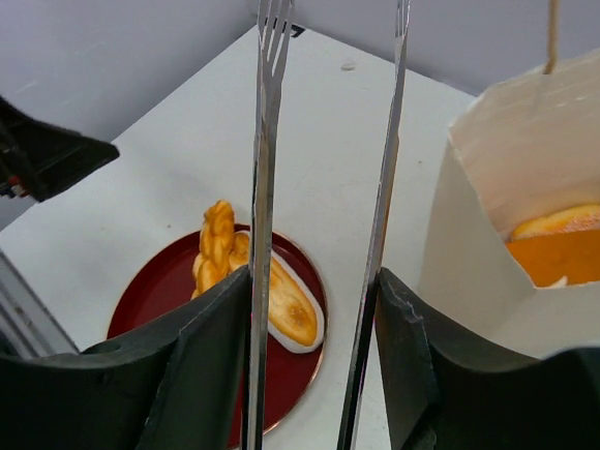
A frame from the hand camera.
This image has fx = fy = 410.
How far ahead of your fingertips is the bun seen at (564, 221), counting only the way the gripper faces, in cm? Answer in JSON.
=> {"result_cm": 21.7}
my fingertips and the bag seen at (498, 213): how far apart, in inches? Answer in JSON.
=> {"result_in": 13.2}
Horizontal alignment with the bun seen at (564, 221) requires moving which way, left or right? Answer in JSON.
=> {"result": "right"}
